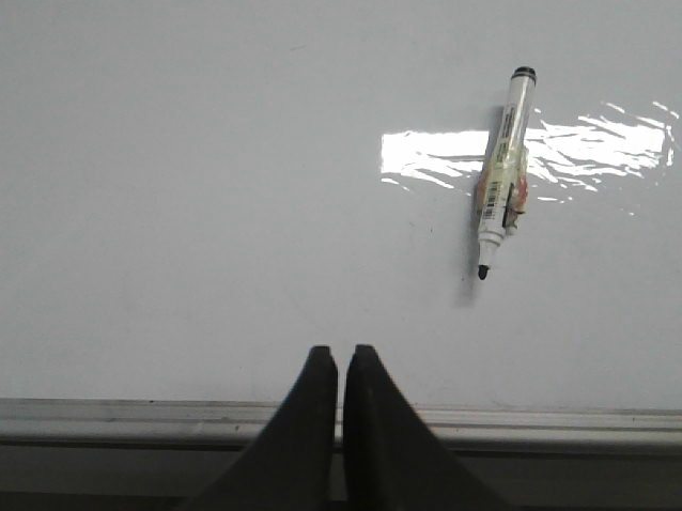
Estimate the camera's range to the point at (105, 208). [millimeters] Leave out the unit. 328
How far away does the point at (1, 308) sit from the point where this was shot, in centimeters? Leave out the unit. 30.9
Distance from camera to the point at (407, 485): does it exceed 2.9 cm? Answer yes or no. yes
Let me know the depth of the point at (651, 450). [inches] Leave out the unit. 11.2
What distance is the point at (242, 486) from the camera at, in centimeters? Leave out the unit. 6.6
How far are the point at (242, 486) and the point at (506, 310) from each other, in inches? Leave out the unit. 10.3
